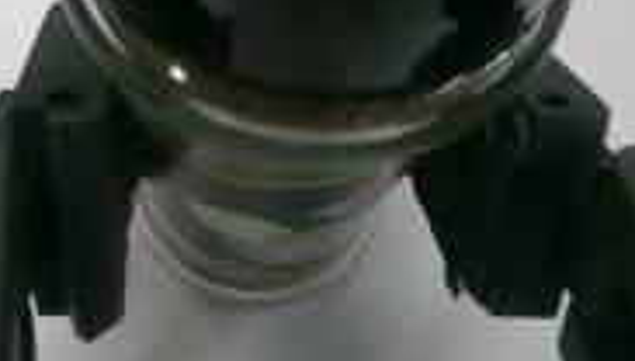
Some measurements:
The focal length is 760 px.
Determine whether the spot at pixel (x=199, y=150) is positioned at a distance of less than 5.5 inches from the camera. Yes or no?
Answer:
yes
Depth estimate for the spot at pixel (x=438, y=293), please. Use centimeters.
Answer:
13.2
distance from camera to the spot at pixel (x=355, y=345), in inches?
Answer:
5.0
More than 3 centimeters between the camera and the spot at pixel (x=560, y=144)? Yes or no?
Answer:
yes
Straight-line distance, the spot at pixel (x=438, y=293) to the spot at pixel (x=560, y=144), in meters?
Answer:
0.070
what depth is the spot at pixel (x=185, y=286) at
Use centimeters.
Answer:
12.6
